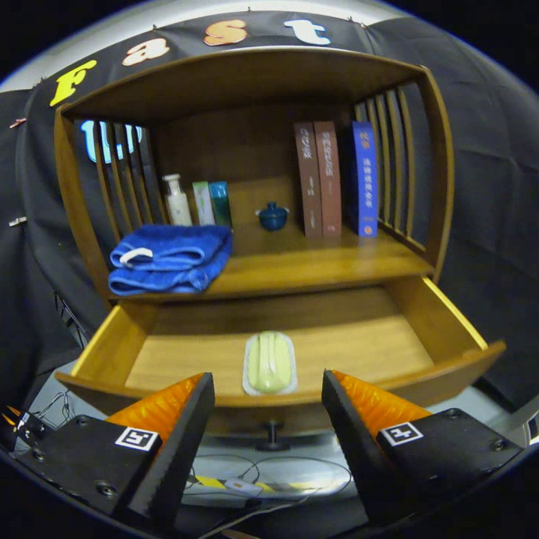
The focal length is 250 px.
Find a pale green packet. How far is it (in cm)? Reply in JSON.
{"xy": [270, 363], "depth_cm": 31.3}
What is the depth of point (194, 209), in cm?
57.3
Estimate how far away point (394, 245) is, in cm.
41.5
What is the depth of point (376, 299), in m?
0.460
